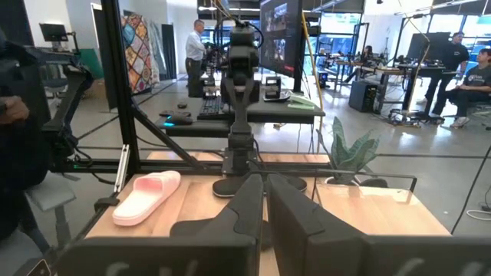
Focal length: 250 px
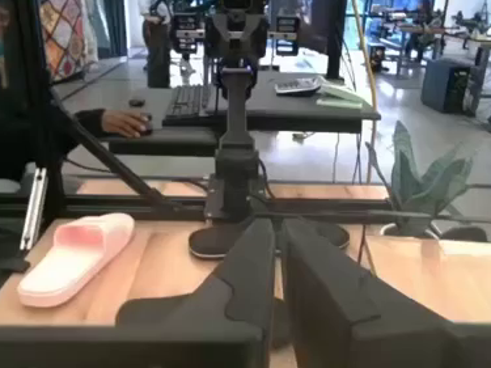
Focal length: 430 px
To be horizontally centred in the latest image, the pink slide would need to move right.
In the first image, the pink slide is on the left.
